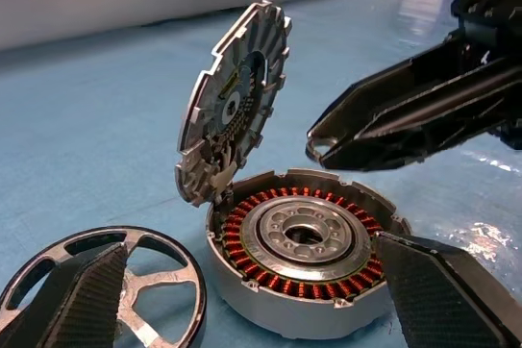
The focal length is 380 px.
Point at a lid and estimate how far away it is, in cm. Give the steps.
Location: (232, 97)
Opposite edges: (190, 202), (272, 5)
Span in the image = sqrt((272 - 190)^2 + (202 - 5)^2) = 213 px
True span: about 7.5 cm
Depth = focal length * true span / span in the image = 380 * 7.5 / 213 = 13.4 cm
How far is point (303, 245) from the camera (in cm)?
16.2
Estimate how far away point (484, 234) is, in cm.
21.5
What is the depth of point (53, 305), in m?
0.070
